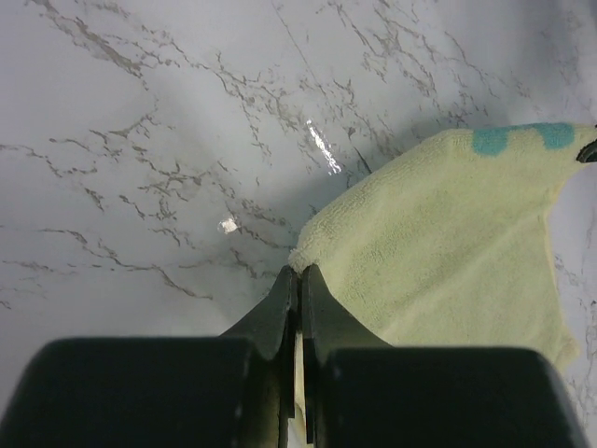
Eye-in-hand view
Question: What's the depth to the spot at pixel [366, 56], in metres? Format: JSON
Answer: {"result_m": 0.204}

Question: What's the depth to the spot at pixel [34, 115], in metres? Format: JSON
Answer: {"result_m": 0.129}

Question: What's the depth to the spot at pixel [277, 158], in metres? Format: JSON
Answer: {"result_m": 0.178}

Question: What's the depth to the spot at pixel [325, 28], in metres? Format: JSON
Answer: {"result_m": 0.189}

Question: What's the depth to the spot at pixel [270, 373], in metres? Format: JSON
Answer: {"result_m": 0.047}

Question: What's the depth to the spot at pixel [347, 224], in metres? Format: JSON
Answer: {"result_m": 0.188}

